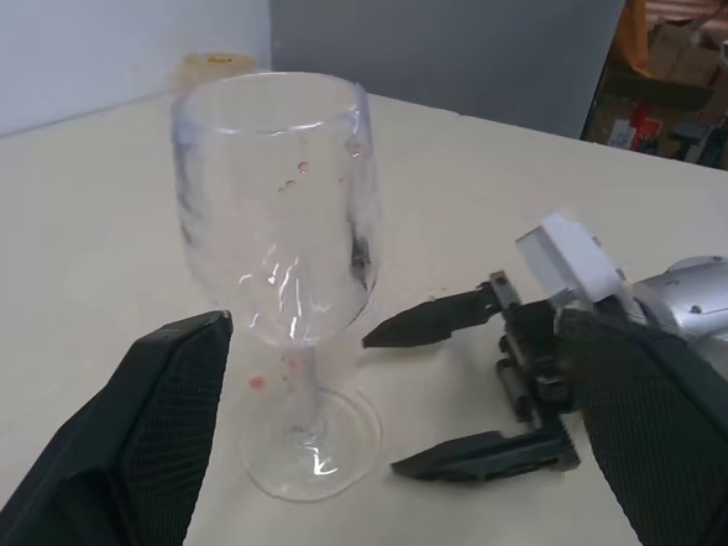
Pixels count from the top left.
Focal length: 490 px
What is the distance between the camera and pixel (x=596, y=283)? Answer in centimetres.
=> 20.7
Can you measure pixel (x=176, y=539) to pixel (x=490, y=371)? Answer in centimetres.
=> 25.3
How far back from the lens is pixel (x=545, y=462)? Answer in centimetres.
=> 23.7
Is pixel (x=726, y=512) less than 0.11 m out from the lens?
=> yes
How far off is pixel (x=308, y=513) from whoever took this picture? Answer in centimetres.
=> 22.2
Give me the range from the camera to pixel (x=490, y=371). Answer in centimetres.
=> 29.9
